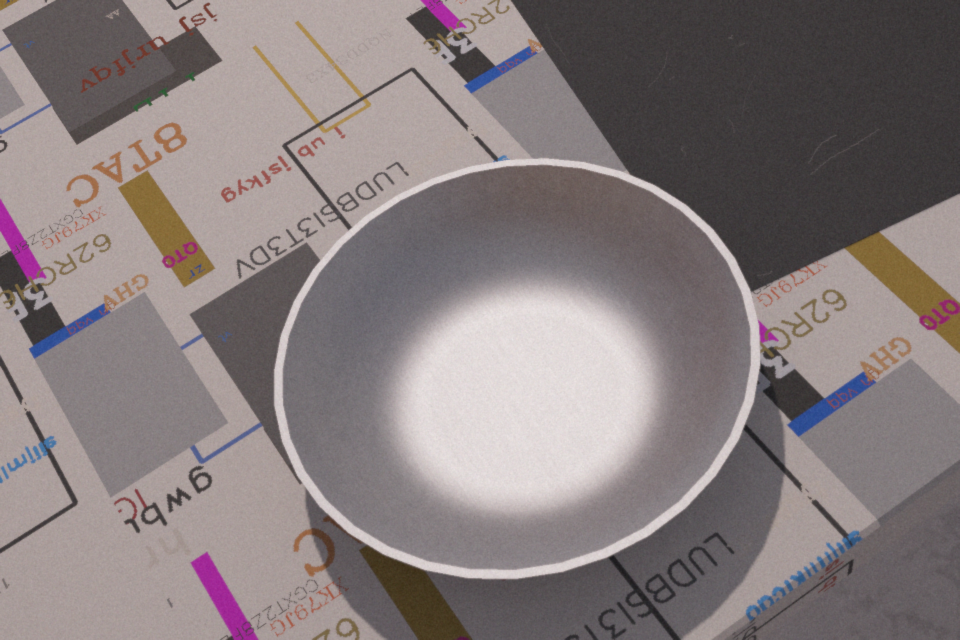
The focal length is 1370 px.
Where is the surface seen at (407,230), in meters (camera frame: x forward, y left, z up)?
(0.539, 0.028, 0.035)

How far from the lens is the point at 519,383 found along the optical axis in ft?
1.704

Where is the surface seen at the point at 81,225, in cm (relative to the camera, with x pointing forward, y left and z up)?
(60.5, 17.6, 4.2)

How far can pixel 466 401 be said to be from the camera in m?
0.519

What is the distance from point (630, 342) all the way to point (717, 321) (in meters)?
0.038

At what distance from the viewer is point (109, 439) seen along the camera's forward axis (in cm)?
54.1

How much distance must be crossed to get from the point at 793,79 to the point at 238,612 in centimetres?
31.5

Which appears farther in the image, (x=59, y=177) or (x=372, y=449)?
(x=59, y=177)

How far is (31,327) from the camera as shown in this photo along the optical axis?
1.897 ft

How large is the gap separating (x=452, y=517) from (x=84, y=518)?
5.72 inches

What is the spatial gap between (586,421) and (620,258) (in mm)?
68

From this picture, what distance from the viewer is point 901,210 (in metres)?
0.537

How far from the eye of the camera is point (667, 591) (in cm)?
46.9

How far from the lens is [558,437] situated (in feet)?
1.654

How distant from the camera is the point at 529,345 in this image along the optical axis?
52.8 cm

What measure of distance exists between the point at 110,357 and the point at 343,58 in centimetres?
17.8

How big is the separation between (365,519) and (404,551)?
0.024 meters

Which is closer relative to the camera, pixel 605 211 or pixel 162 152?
pixel 605 211

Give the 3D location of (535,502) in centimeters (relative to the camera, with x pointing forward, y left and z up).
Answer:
(49.1, -2.0, -6.5)

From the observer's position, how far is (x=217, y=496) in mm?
519

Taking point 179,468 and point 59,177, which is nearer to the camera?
point 179,468
